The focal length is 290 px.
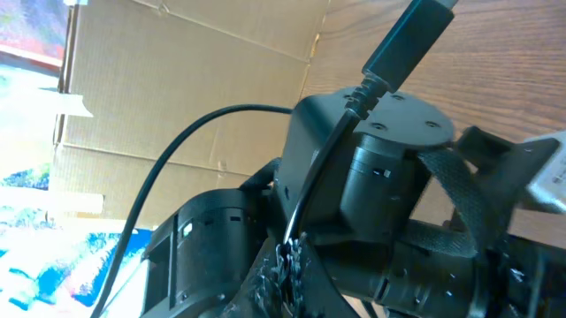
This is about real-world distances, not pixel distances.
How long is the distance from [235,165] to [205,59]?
312 mm

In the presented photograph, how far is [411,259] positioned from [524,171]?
79 mm

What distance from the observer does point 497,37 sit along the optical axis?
371 millimetres

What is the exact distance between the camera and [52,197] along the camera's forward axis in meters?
0.732

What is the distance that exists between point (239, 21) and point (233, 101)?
0.210 m

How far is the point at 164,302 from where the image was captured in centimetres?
12.9

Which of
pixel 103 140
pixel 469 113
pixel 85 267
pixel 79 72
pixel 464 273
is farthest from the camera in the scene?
pixel 85 267

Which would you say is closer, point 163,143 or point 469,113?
point 469,113

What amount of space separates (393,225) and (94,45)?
2.592 feet

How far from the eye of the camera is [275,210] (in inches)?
5.95

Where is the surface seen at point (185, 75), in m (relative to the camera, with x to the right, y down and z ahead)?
(-0.250, -0.216, 0.753)

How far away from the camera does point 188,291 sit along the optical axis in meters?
0.122

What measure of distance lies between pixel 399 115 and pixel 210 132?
2.426ft

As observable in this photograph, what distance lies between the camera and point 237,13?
0.751 metres

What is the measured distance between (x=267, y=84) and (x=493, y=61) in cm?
56.5

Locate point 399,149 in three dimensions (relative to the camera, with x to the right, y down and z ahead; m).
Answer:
(0.043, -0.003, 0.105)

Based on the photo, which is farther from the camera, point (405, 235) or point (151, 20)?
point (151, 20)

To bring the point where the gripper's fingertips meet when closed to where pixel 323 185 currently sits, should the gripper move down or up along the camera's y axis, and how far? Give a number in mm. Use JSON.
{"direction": "up", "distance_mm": 24}

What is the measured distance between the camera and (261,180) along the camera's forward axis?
0.177 meters

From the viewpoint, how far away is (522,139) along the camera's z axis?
12.78 inches

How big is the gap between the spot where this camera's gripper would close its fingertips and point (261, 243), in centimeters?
6.0

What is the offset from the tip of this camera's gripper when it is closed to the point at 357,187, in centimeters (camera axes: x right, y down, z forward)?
(3.0, -2.3, 1.8)

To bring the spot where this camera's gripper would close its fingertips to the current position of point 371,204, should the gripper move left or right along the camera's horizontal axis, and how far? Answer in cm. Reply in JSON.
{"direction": "right", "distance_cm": 3.7}

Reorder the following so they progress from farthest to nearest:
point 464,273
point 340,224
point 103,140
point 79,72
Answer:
1. point 103,140
2. point 79,72
3. point 464,273
4. point 340,224

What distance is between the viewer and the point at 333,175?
0.110 m

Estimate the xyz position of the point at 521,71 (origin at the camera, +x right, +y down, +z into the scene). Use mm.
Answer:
(287, -103, 338)
